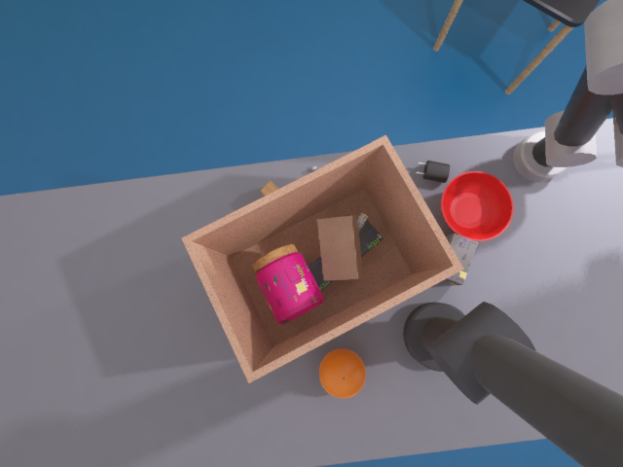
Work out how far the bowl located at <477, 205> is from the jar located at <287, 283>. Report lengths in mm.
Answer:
392
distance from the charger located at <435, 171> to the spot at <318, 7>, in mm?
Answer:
1459
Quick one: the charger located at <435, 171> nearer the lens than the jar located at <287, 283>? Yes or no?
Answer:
no
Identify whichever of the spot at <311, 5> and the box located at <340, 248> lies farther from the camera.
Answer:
spot at <311, 5>
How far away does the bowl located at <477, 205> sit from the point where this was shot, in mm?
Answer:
695
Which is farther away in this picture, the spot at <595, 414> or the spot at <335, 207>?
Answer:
spot at <335, 207>
